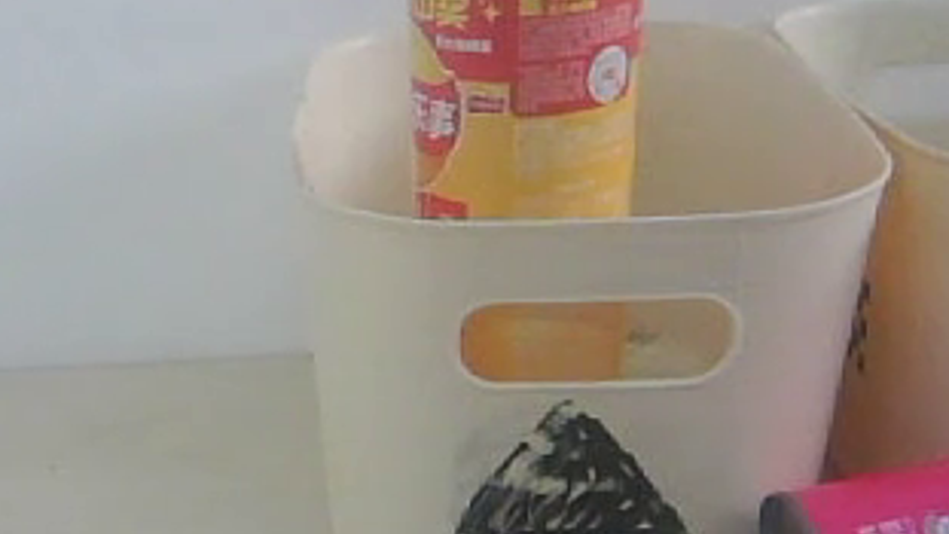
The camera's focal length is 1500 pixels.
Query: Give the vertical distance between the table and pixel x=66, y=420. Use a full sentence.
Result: Measured up from the table, pixel x=66, y=420 is at 0.0 centimetres.
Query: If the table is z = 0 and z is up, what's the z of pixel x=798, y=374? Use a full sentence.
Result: Relative to the table, the height of pixel x=798, y=374 is 9.0 centimetres.
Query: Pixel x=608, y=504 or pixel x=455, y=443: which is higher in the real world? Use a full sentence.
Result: Of pixel x=608, y=504 and pixel x=455, y=443, pixel x=455, y=443 is higher.
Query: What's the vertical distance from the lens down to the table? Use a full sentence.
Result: The camera is 28.0 centimetres above the table.
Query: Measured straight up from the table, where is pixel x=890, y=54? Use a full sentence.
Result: Relative to the table, the height of pixel x=890, y=54 is 12.6 centimetres.
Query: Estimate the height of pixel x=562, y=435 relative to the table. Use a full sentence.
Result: Measured up from the table, pixel x=562, y=435 is at 7.7 centimetres.
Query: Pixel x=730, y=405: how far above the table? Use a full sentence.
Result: Measured up from the table, pixel x=730, y=405 is at 8.5 centimetres.
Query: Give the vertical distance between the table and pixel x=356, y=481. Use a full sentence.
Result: Relative to the table, the height of pixel x=356, y=481 is 5.0 centimetres.
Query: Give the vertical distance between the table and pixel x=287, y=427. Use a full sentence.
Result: Relative to the table, the height of pixel x=287, y=427 is 0.0 centimetres.
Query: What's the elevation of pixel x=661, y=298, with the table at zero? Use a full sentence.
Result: Pixel x=661, y=298 is 11.9 centimetres above the table.
